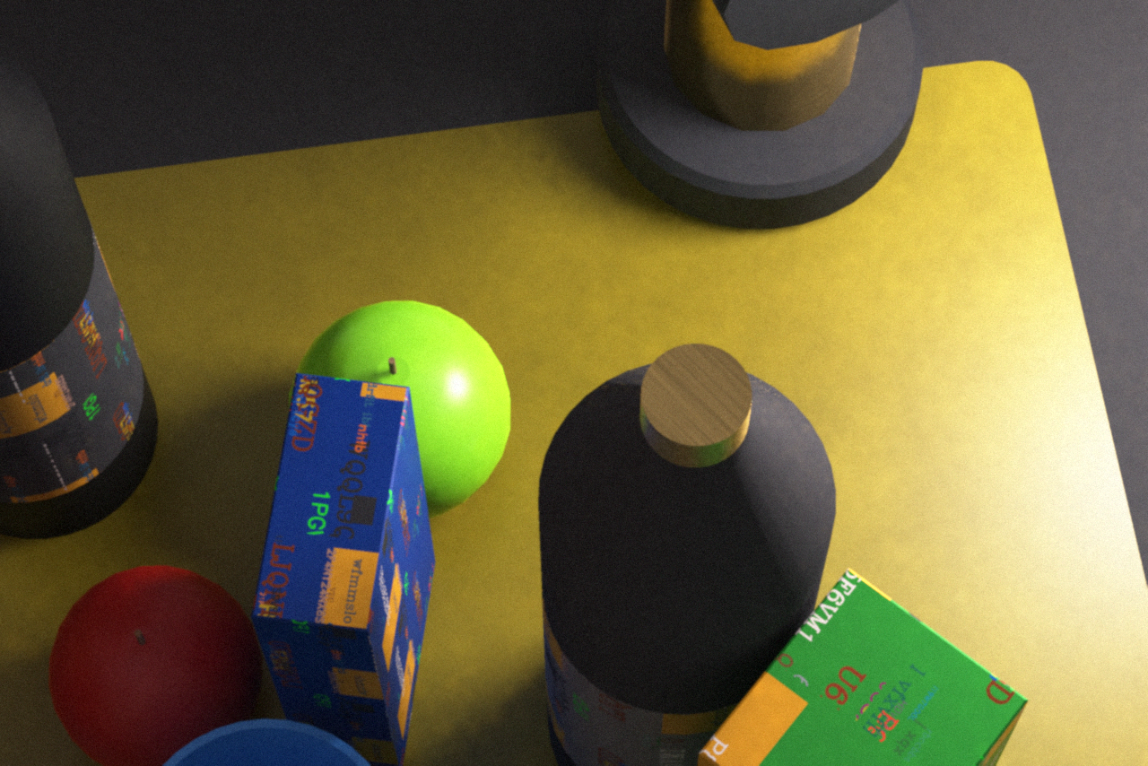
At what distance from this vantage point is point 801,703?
83.9 centimetres

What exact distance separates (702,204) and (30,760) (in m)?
0.333

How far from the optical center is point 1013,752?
3.445 ft

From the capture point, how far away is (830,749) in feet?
2.735

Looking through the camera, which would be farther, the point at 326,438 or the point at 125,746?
the point at 125,746

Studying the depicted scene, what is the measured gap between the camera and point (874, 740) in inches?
32.86

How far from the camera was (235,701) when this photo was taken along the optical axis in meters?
1.007

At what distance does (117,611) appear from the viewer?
1.001 meters

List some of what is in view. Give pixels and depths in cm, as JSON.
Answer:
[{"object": "bottle", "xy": [674, 554], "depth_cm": 80.4}]

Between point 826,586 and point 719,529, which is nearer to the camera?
point 719,529

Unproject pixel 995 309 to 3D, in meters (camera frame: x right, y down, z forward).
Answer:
(0.166, -0.029, 1.120)

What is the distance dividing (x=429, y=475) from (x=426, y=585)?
4.8 centimetres

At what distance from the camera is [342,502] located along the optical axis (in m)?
0.905

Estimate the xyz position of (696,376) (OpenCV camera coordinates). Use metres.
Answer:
(0.033, -0.002, 0.771)

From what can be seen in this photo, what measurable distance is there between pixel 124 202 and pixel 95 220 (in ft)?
0.044

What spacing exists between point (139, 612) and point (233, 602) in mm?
38

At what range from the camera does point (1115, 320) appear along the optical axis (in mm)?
1118

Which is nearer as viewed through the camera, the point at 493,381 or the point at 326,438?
the point at 326,438
